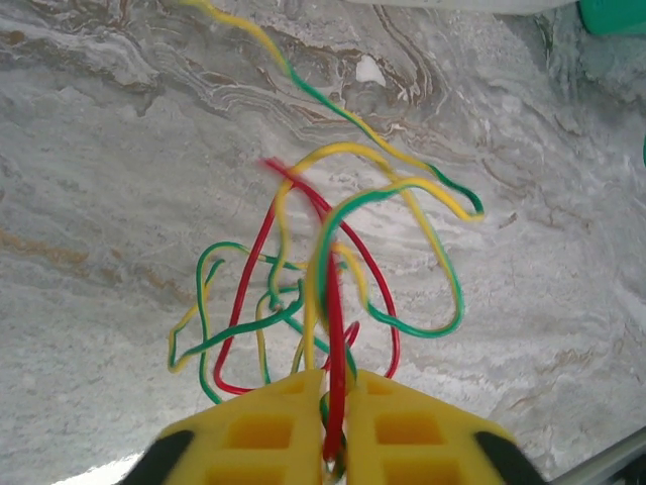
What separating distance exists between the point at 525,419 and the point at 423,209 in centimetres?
17.3

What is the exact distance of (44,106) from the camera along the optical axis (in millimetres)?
160

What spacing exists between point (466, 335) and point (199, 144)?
0.202 m

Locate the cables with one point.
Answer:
(333, 254)

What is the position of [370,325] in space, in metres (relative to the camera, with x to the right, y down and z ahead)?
(0.025, 0.047, 0.227)

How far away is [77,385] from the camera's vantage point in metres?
0.158

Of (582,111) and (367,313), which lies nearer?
(367,313)

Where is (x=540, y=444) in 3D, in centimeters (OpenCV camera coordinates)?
(15.8, 14.9, 29.0)

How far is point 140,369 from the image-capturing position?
16.9 cm

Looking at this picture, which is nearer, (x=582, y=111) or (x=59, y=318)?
(x=59, y=318)

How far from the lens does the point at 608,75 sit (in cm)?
37.9

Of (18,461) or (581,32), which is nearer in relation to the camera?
(18,461)

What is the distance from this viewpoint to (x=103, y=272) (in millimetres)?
165

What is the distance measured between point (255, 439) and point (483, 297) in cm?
23.5

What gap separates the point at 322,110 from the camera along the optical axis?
0.729ft

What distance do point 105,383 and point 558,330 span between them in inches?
12.30

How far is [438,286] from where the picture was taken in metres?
0.254

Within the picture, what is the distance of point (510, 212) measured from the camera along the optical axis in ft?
0.961
